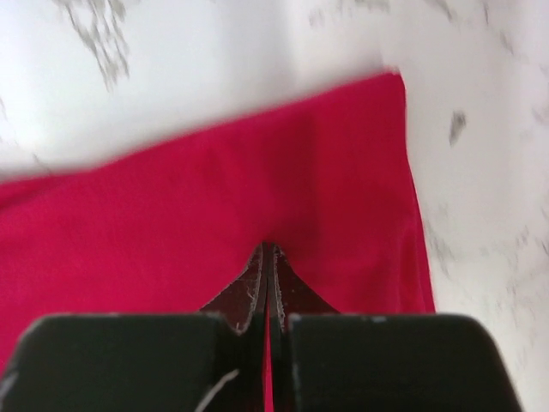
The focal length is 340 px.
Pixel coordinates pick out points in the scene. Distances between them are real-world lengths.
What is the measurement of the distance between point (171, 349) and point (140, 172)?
4.65 inches

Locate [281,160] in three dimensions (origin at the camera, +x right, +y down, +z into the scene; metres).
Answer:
(0.004, -0.019, 0.137)

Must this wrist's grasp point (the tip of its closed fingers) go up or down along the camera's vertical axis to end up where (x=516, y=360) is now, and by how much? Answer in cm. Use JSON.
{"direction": "down", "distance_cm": 5.8}

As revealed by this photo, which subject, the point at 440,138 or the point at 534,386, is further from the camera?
the point at 534,386

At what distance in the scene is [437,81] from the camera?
5.62 inches

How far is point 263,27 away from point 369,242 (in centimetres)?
10.0

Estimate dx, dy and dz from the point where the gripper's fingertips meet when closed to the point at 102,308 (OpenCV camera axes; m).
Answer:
(-0.076, 0.026, 0.003)

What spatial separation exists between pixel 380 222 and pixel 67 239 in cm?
13.5

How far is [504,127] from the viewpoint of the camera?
0.148m

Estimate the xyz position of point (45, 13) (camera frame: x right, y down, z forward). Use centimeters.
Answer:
(-9.1, -7.7, 13.3)

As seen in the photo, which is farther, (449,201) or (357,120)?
(449,201)

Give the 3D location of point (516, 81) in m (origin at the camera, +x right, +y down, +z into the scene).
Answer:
(0.106, -0.054, 0.144)

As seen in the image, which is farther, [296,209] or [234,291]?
[296,209]

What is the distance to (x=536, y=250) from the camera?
6.29 inches

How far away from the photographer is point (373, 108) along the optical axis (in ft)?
0.436

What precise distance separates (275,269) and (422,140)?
0.090 m

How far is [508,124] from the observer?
0.483 feet

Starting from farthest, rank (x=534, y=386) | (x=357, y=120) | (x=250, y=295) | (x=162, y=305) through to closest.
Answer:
1. (x=534, y=386)
2. (x=162, y=305)
3. (x=357, y=120)
4. (x=250, y=295)

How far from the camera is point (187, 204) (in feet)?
0.467

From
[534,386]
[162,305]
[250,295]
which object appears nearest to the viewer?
[250,295]

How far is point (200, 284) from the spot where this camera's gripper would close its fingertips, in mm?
35

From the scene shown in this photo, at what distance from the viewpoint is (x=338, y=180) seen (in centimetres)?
13.9

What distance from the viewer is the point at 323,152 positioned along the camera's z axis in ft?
0.446

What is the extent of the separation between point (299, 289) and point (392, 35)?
4.44 inches

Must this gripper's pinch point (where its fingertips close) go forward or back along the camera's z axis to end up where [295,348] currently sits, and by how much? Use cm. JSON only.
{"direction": "back", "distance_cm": 11.6}

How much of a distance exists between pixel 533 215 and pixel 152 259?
17.7 cm

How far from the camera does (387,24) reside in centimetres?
13.8
